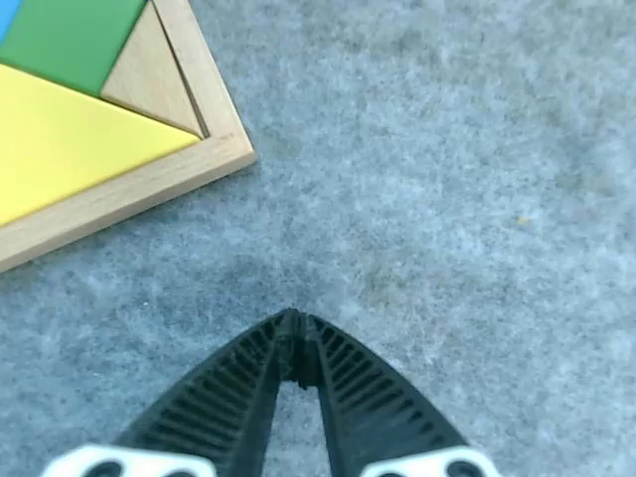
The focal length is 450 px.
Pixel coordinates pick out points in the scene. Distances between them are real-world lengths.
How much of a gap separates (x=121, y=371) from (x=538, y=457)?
0.400ft

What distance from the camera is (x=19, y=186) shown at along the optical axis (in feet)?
0.428

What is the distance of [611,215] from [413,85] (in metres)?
0.072

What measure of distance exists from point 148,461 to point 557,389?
11.1cm

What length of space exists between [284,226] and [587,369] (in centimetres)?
9.8

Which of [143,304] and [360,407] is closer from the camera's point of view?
[360,407]

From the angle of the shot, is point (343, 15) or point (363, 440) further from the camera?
point (343, 15)

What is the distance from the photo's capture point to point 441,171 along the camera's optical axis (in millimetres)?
138

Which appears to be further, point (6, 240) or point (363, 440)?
point (6, 240)

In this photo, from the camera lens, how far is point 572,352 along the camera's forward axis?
5.14 inches

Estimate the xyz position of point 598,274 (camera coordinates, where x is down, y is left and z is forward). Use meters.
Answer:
(0.011, -0.080, 0.134)

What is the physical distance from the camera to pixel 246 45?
145 mm

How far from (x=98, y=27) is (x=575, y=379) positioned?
0.579ft

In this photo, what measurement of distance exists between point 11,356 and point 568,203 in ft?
0.570

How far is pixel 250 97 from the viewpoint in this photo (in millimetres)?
142

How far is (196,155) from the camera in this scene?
132 millimetres

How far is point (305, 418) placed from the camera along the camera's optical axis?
0.129 metres

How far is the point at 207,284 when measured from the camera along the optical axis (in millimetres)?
135

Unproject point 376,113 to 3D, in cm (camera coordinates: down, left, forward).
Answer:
(-3.9, -1.4, 14.1)

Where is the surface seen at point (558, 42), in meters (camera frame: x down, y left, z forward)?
(-0.063, -0.074, 0.145)

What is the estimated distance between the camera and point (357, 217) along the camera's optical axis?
5.34 inches
